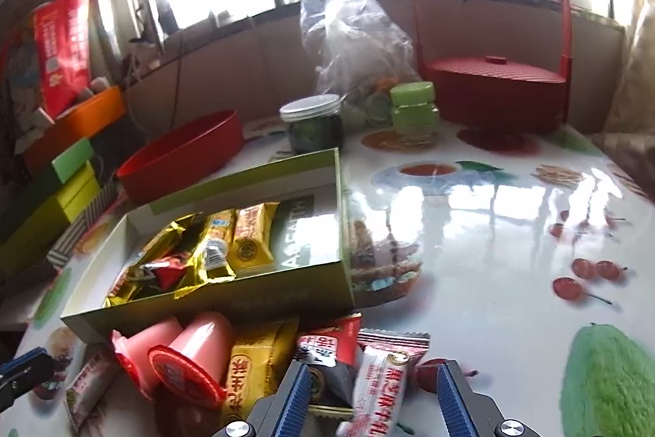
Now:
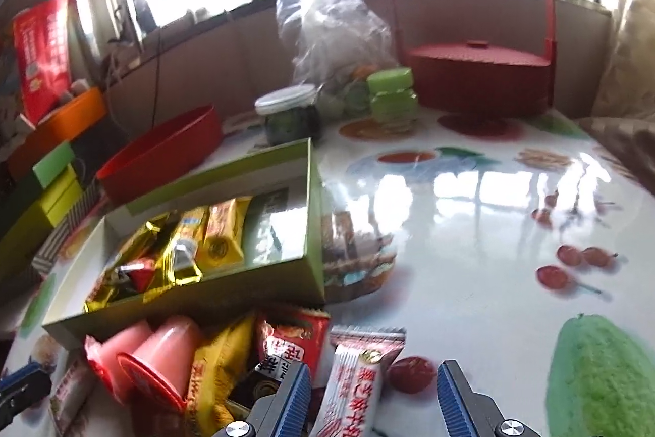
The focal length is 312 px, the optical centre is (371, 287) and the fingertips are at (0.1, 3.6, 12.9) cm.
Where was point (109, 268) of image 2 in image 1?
[133, 265]
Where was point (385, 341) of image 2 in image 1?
[410, 344]
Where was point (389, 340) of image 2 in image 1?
[414, 344]
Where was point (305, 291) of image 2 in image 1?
[335, 294]
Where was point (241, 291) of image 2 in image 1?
[272, 292]
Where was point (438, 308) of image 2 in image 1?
[461, 315]
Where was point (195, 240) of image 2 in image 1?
[225, 241]
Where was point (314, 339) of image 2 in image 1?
[345, 340]
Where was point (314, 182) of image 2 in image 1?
[342, 190]
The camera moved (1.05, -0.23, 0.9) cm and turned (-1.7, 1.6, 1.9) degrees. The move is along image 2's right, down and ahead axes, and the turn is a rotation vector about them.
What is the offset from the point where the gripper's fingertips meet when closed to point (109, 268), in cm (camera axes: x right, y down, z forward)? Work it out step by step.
Same point in image 1: (133, 265)
Lens distortion: too large to triangulate
Estimated depth ~ 18.4 cm
Right of the camera ~ -21.0 cm
Down from the camera ~ -1.6 cm
From the fingertips = (right, down, depth) - fingertips = (-21.0, -1.6, 18.4) - (0.1, 3.6, 12.9) = (-21.1, -5.2, 5.5) cm
Between the fingers? no
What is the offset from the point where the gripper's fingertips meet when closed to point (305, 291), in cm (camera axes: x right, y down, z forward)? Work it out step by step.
Same point in image 1: (335, 294)
Lens distortion: too large to triangulate
Estimated depth ~ 15.4 cm
Right of the camera = (x - centre x) * depth / focal length = (305 - 371) * 15.4 / 312 = -3.3 cm
Down from the camera = (y - centre y) * depth / focal length = (291 - 287) * 15.4 / 312 = 0.2 cm
From the fingertips = (right, down, depth) - fingertips = (-3.3, 0.2, 15.4) - (0.1, 3.6, 12.9) = (-3.4, -3.4, 2.5) cm
Between the fingers? no
